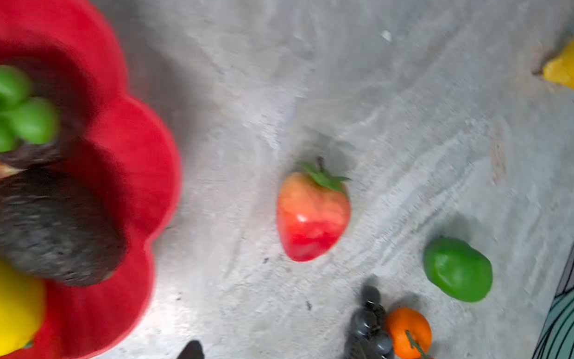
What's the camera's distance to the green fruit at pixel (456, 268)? 281 millimeters
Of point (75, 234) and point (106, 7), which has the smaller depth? point (75, 234)
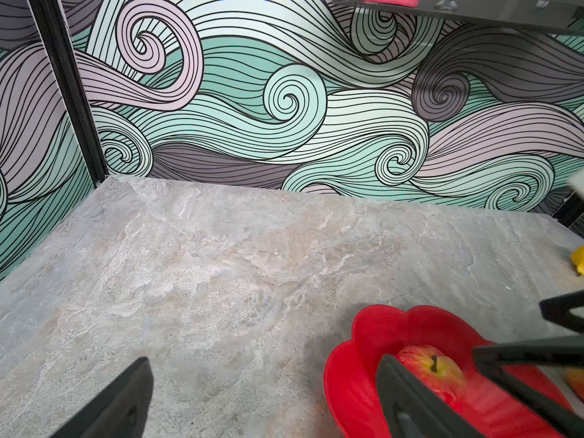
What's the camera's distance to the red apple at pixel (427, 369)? 250 millimeters
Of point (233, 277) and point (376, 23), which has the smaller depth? point (233, 277)
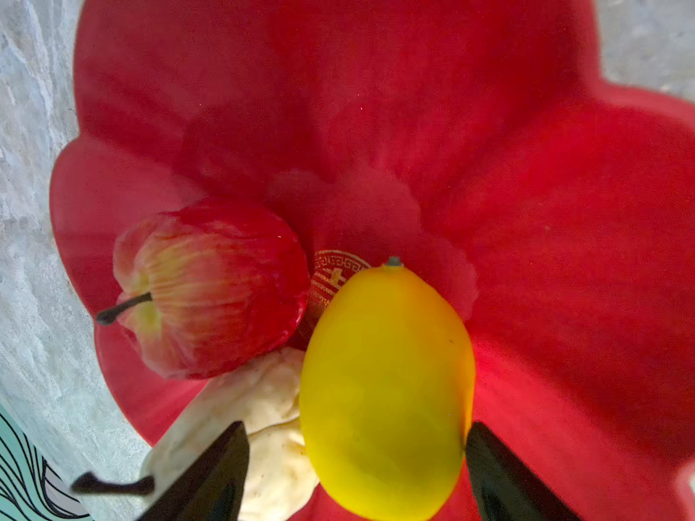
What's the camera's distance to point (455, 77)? 80 millimeters
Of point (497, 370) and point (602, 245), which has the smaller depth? point (602, 245)
